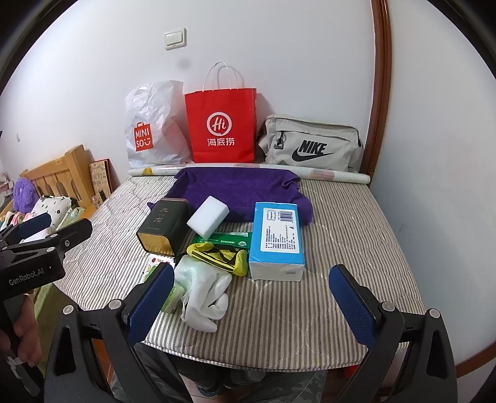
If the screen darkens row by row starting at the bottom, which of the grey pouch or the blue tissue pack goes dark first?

The blue tissue pack.

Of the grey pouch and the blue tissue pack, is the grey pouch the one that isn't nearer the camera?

Yes.

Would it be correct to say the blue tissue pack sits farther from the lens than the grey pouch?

No.

